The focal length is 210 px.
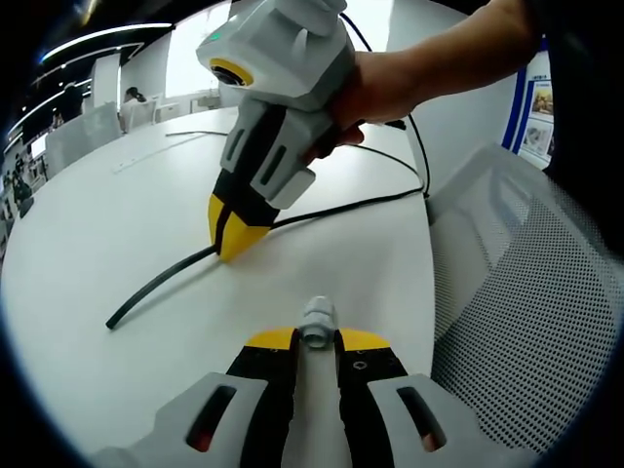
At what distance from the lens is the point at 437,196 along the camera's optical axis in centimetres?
30.8

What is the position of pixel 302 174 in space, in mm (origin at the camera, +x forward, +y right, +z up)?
(120, -8, 37)

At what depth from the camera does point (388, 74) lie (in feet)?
0.32

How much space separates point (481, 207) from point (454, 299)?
0.485 feet

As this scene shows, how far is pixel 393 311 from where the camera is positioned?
0.15 metres

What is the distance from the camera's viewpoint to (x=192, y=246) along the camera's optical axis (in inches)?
6.57

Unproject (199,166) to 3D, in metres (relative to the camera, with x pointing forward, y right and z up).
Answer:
(0.304, -0.202, 0.121)

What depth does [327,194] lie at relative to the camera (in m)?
0.28

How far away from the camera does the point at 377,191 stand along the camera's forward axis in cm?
31.5

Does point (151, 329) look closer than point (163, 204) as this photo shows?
Yes

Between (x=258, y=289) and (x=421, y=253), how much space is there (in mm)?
174

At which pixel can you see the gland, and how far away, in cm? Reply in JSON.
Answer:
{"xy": [314, 323], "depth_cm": 11.4}

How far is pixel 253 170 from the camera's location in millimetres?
136

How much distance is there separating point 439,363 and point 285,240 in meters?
0.18

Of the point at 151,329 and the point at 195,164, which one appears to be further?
the point at 195,164

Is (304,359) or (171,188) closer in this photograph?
(304,359)

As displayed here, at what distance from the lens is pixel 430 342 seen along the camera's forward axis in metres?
0.13

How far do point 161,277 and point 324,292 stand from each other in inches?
5.13
